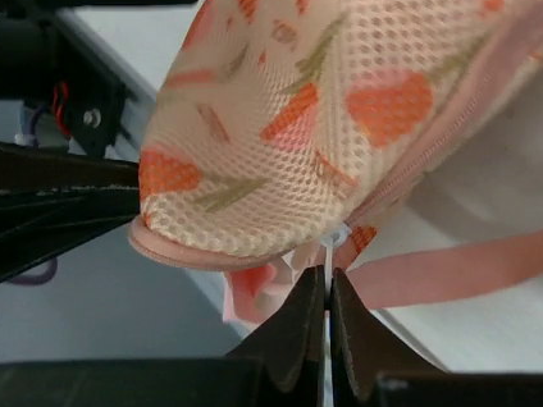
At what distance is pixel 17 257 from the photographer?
16.7 cm

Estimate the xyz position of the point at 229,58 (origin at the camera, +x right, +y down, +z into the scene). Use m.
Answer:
(-0.014, -0.049, 0.172)

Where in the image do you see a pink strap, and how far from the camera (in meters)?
(525,254), 0.194 meters

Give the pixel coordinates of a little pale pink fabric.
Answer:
(246, 288)

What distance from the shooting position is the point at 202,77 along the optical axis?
178 millimetres

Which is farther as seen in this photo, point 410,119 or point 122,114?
point 122,114

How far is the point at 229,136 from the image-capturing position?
0.520 ft

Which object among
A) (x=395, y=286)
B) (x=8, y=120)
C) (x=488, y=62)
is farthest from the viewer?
(x=8, y=120)

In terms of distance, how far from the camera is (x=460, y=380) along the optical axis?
32 mm

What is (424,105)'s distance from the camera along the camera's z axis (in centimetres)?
12.2

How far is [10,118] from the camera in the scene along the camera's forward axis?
0.514m

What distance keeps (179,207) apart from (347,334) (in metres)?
0.065

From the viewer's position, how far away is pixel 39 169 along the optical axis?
0.134m

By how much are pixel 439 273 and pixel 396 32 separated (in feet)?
0.441

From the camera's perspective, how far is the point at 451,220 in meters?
0.217

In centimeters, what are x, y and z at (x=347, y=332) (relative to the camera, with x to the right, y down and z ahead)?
(1.4, 2.4, 9.4)

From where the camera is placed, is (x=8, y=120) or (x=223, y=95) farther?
(x=8, y=120)

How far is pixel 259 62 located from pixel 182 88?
34 mm
